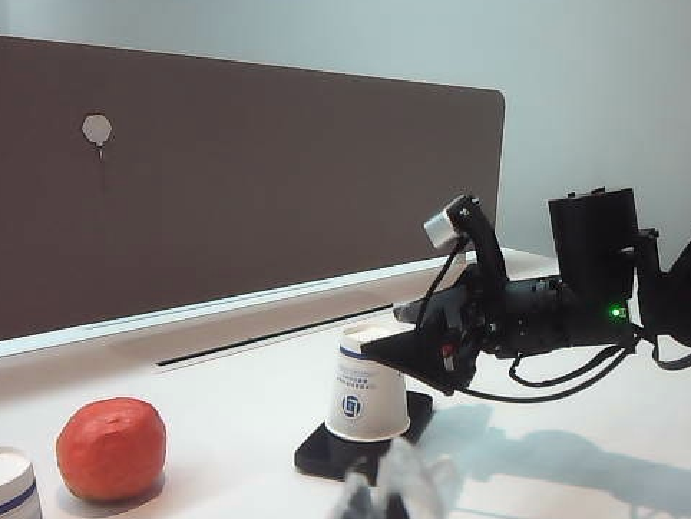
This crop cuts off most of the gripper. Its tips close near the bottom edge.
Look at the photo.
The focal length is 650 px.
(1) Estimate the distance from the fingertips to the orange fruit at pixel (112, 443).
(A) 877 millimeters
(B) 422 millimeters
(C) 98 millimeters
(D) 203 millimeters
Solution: B
